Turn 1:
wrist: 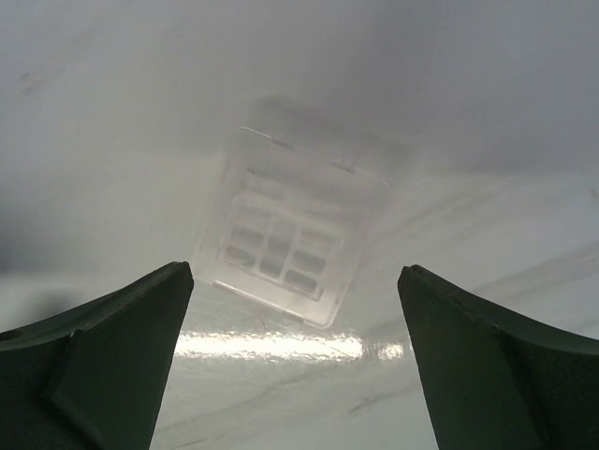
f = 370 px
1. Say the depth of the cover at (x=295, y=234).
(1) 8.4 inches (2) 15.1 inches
(1) 8.4 inches
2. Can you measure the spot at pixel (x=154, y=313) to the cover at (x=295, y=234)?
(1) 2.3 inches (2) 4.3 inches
(2) 4.3 inches
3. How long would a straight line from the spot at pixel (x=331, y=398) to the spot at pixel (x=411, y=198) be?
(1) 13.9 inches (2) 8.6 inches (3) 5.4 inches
(3) 5.4 inches
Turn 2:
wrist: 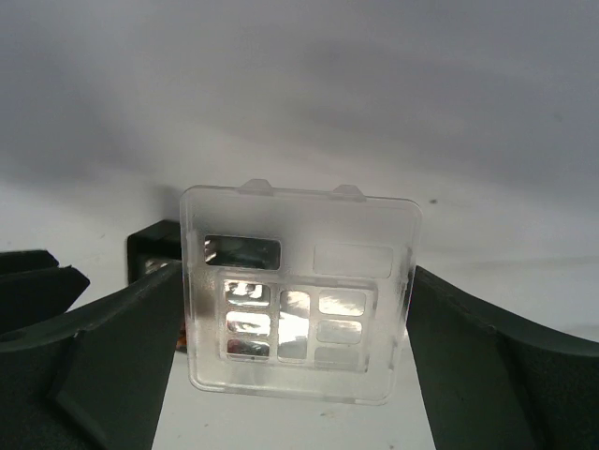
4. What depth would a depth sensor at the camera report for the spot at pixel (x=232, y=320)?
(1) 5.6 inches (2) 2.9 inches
(1) 5.6 inches
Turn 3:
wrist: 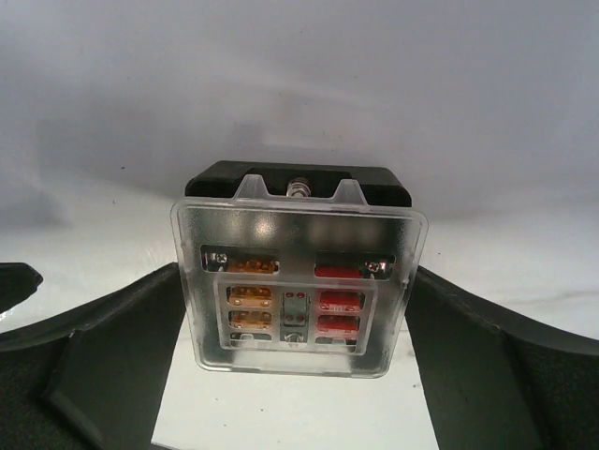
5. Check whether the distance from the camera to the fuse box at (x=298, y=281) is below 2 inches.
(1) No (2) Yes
(1) No
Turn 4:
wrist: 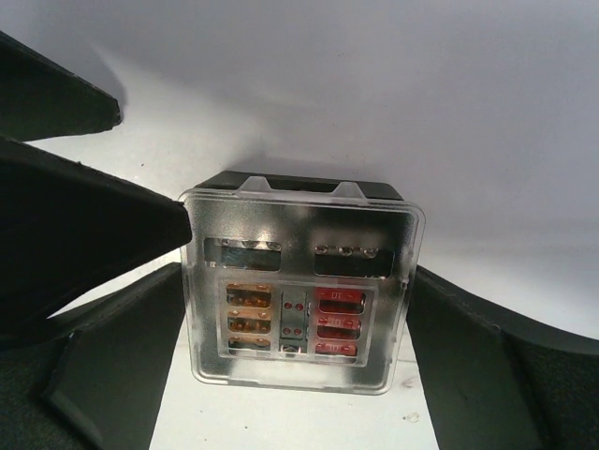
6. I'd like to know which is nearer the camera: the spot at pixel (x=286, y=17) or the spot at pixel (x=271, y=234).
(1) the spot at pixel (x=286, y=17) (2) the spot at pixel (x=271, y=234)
(2) the spot at pixel (x=271, y=234)
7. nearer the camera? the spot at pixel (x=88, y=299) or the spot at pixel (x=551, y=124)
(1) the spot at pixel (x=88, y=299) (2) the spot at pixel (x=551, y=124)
(2) the spot at pixel (x=551, y=124)
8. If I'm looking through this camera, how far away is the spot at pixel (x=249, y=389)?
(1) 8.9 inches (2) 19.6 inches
(1) 8.9 inches
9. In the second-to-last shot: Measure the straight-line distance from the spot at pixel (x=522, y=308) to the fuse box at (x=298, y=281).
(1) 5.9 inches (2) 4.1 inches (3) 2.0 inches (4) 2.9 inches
(1) 5.9 inches
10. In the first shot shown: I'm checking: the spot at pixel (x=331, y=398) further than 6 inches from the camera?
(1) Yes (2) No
(1) Yes
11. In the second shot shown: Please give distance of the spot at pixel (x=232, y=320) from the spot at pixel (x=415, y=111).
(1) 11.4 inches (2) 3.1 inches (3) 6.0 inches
(3) 6.0 inches
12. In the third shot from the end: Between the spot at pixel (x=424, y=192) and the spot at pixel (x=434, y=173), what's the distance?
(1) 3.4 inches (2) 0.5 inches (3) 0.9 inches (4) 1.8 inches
(2) 0.5 inches
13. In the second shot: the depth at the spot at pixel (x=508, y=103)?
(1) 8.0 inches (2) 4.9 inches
(1) 8.0 inches
